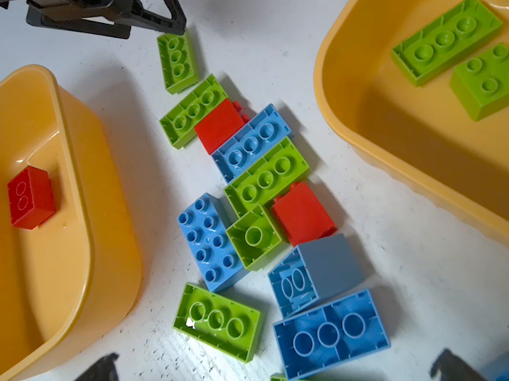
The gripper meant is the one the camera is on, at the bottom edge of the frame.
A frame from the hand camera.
Query: Between the blue brick @ x=330, y=335 and the blue lego @ x=266, y=129, which lies closer to the gripper fingers? Answer in a sentence.
Result: Of the blue brick @ x=330, y=335 and the blue lego @ x=266, y=129, the one the claw is nearest to is the blue brick.
Query: sideways and vertical correction to aim the gripper at the green lego @ x=468, y=26? Answer in a sentence.
Result: To face the green lego @ x=468, y=26 head-on, the hand should translate 5.2 in right and 3.1 in up.
Query: From the fingertips, how far forward (along the gripper axis) is the green lego @ x=468, y=26? Answer in a sentence.
Result: The forward distance from the fingertips along the gripper's axis to the green lego @ x=468, y=26 is 7.2 in.
